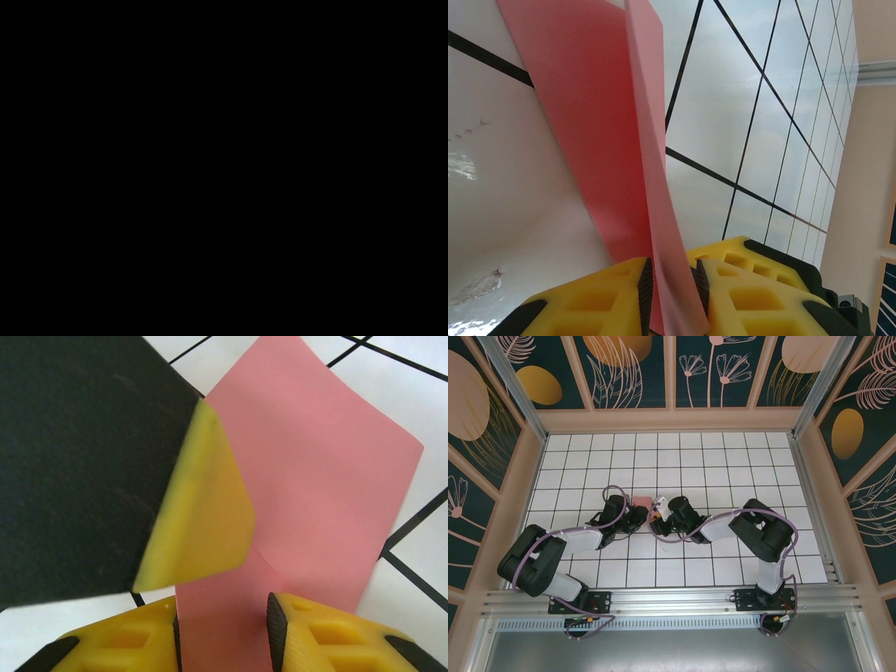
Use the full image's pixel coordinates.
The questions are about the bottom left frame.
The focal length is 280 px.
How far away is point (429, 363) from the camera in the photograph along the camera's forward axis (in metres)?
0.16

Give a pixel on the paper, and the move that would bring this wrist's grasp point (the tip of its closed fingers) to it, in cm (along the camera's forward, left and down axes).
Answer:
[315, 496], offset (3.7, -4.1, -3.9)

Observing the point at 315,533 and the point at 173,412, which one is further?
the point at 315,533

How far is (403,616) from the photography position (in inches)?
4.13

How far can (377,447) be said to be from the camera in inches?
5.43

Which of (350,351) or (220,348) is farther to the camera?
(220,348)

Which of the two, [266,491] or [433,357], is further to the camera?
[433,357]

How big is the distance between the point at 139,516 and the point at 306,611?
0.06 m

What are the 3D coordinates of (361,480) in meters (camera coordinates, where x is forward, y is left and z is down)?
(0.131, -0.065, -0.013)

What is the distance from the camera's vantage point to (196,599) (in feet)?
0.28

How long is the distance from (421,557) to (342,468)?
0.05 meters

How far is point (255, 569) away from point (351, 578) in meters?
0.04

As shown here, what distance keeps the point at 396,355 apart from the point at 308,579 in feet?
0.49

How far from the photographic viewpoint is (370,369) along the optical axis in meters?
0.17

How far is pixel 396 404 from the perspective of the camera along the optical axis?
0.15 meters

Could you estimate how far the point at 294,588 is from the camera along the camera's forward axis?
0.376 ft

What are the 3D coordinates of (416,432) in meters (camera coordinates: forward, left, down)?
(0.139, -0.098, -0.038)

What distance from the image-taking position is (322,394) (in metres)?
0.16
